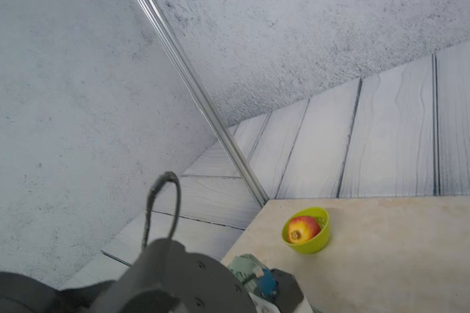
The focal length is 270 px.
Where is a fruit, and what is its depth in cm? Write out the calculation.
Location: (303, 226)
Opposite edges: (287, 232), (319, 225)
Size in the image = √((319 - 287)² + (232 - 225)²) = 33 px
Physical size ≈ 6.2 cm
Distance from the camera = focal length × physical size / size in the image = 270 × 6.2 / 33 = 50.7 cm
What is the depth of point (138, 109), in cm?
60.4
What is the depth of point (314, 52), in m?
0.519
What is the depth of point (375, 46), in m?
0.454
